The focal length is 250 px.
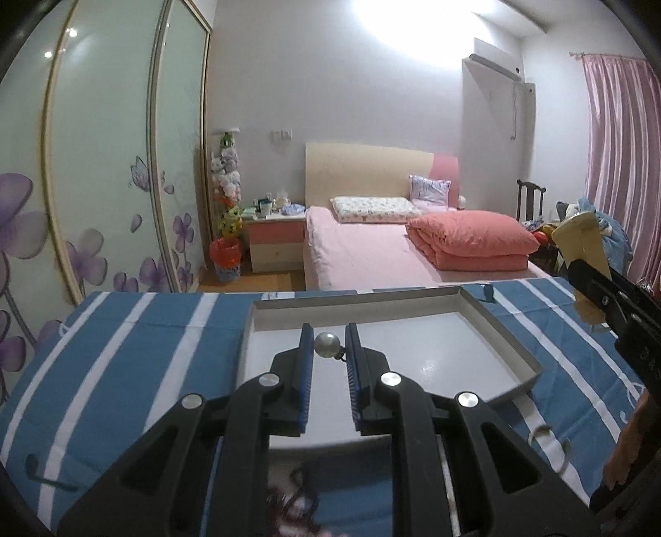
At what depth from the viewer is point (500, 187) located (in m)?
2.312

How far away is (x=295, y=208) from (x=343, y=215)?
448 millimetres

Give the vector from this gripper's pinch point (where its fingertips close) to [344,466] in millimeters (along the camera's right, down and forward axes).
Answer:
(12, 129, 34)

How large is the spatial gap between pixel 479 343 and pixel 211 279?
1.982 m

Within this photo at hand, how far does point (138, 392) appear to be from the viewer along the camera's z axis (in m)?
0.200

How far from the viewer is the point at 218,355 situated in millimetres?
277

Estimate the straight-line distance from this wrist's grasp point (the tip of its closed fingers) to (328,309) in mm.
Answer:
215

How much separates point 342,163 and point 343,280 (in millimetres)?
1312

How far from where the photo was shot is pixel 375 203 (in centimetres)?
195.9

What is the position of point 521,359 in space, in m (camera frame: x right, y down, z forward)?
(0.241, 0.113, 0.238)

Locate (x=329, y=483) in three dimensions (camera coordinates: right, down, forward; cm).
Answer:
(-0.1, 17.1, 14.9)

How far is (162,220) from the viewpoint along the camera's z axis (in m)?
1.229

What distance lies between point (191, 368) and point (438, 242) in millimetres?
1233

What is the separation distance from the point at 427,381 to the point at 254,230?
181.3cm

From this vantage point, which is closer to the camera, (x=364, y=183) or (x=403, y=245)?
(x=403, y=245)

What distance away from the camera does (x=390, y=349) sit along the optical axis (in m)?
0.297

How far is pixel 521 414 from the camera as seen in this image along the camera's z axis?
0.184 meters

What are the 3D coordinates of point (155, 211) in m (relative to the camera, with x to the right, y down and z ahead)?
(-1.008, -0.335, 1.189)

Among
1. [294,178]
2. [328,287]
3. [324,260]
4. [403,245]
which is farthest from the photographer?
[294,178]

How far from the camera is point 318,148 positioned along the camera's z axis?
1944 millimetres

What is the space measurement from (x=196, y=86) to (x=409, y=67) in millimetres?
1877

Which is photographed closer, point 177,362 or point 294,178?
point 177,362

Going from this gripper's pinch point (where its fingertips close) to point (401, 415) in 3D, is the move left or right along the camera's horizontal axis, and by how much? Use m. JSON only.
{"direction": "right", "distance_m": 0.019}

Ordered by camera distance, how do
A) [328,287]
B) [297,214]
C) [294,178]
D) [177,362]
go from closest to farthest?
[177,362]
[328,287]
[297,214]
[294,178]

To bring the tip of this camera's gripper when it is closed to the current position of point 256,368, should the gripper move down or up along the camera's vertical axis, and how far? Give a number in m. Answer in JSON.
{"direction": "down", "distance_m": 0.076}

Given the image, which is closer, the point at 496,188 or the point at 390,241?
the point at 390,241

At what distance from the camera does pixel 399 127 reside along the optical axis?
1.973m
